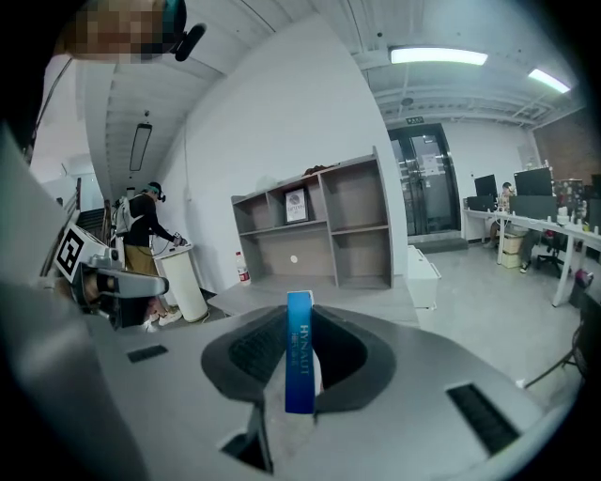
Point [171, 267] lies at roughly 107.8 cm from the camera.
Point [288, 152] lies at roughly 76.0 cm from the camera.
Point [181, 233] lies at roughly 175.1 cm from the camera.
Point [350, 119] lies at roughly 57.1 cm from the camera.
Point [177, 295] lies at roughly 111.0 cm from the camera.
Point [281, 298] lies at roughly 65.8 cm from the camera.
